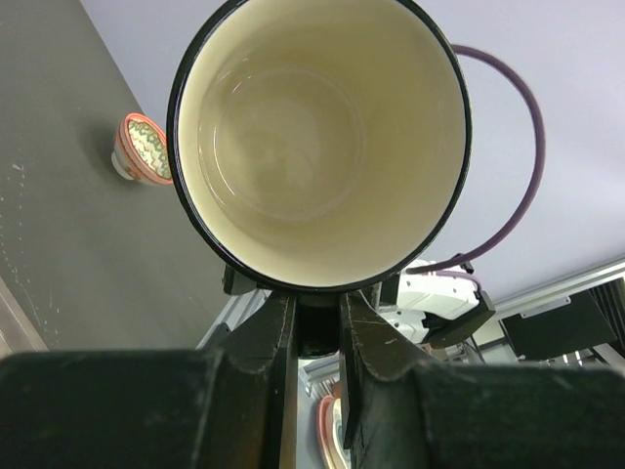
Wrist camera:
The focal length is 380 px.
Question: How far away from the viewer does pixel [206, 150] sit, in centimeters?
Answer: 12.7 centimeters

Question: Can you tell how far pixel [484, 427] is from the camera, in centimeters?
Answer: 3.2 centimeters

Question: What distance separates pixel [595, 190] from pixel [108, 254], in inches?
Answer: 33.2 inches

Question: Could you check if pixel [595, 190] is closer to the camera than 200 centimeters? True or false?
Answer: true

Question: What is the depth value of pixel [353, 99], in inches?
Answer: 5.3 inches

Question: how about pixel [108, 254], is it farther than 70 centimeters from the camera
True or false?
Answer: false

